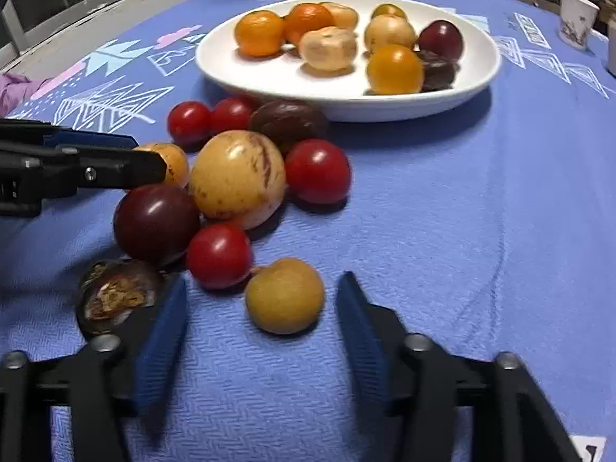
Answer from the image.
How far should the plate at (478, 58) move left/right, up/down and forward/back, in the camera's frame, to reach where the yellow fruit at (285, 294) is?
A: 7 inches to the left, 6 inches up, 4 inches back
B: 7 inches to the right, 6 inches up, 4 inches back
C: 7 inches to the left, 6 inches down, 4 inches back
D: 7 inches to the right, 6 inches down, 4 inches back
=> C
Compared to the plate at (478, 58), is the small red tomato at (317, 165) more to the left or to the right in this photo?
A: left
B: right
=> A
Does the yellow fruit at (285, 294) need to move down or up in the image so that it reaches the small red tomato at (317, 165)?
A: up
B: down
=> A
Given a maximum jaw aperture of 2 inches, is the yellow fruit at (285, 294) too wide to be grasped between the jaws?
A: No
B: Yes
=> A
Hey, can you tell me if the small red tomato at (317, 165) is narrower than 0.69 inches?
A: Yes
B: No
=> B
